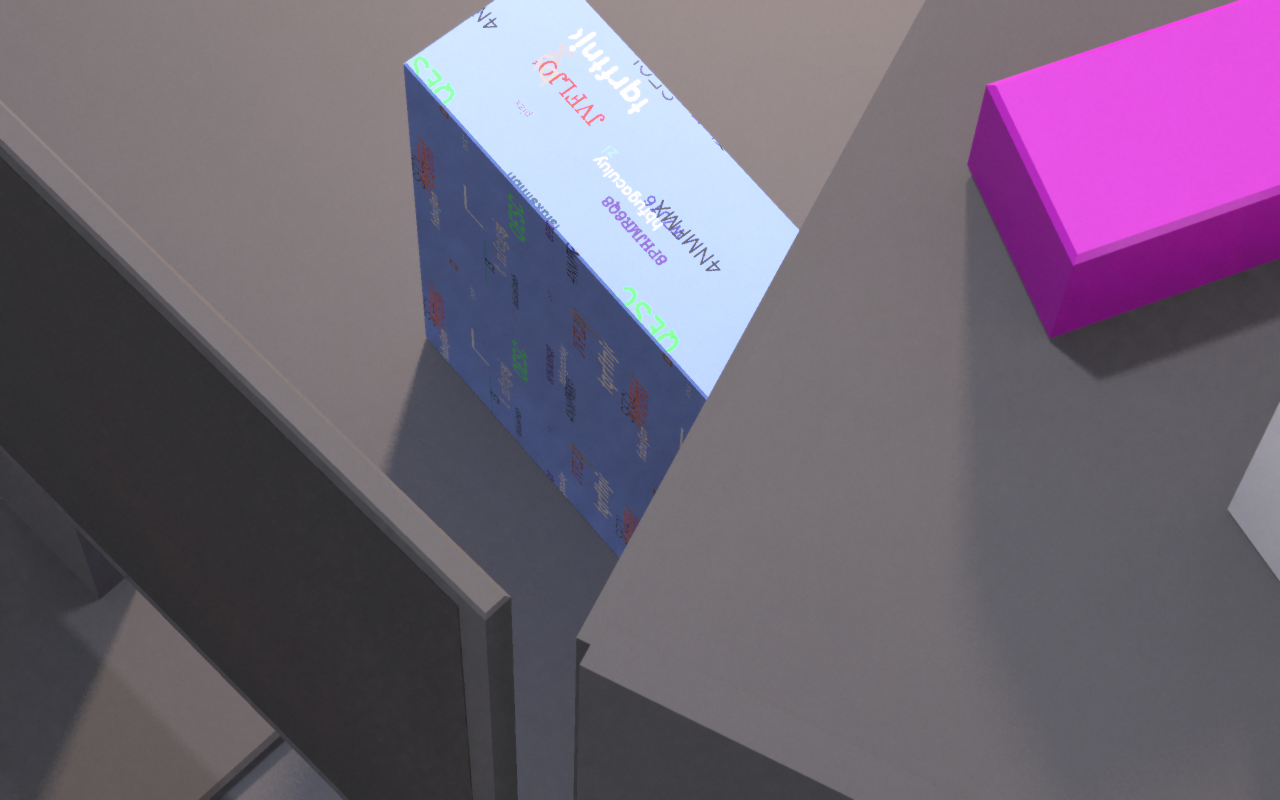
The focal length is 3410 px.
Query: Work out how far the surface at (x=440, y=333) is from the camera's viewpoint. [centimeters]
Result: 126.0
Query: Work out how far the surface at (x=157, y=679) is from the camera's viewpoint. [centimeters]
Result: 121.5
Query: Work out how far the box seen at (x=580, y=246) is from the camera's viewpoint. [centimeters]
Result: 106.4
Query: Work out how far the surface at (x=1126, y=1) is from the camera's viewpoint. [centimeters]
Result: 78.9
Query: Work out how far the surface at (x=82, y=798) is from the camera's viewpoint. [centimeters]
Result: 119.7
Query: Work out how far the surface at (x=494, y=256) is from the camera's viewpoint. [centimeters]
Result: 113.9
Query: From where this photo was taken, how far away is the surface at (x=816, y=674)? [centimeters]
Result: 72.2
